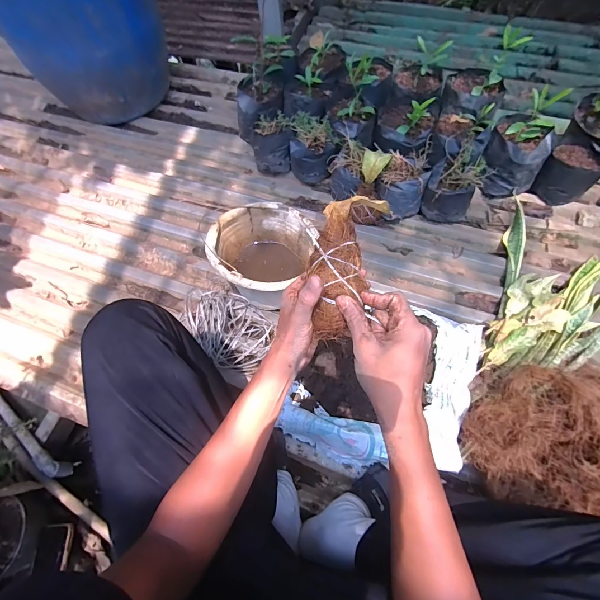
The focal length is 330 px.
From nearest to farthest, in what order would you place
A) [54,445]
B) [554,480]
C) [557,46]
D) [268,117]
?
[554,480]
[54,445]
[268,117]
[557,46]

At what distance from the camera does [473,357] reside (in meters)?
0.685

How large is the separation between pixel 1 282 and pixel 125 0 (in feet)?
2.793

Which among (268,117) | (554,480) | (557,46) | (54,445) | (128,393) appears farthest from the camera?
(557,46)

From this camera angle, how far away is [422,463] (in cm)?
31.8

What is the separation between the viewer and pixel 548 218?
0.898 m

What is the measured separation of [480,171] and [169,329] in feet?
2.666

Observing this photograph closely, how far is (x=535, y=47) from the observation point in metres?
1.229

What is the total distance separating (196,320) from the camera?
78.7 cm

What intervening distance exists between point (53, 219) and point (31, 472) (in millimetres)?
703

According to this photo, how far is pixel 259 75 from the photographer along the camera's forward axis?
948 millimetres

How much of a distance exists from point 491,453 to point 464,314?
31.1cm

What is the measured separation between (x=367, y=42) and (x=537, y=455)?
1439 millimetres

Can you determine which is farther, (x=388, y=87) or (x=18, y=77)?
(x=18, y=77)

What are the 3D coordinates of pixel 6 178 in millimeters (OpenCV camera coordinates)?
(-958, -396, 1047)

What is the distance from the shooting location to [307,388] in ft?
2.197

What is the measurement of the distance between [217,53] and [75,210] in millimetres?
861

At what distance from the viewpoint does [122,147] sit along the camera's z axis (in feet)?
3.641

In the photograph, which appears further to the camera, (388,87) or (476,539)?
(388,87)

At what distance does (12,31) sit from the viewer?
0.896 m

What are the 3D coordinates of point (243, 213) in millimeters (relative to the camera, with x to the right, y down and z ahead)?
(-132, -200, 760)

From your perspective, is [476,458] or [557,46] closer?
[476,458]

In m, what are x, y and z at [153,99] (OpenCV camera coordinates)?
(-0.518, -0.707, 1.143)
